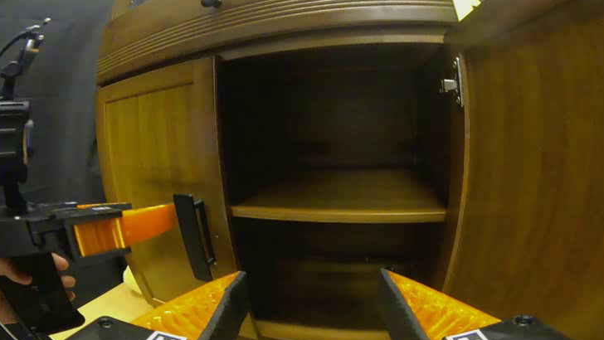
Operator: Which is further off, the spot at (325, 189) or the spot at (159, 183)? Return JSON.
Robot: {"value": "spot at (325, 189)"}
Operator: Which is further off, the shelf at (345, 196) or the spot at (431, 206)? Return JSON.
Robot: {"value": "shelf at (345, 196)"}
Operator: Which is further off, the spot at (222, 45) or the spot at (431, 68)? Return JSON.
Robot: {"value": "spot at (431, 68)"}
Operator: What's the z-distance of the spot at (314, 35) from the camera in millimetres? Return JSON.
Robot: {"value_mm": 238}
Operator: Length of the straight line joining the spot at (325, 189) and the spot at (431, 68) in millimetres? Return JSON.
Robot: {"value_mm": 251}
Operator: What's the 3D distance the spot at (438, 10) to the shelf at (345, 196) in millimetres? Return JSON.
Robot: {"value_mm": 282}
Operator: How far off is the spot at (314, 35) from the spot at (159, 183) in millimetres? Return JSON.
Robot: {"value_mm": 274}
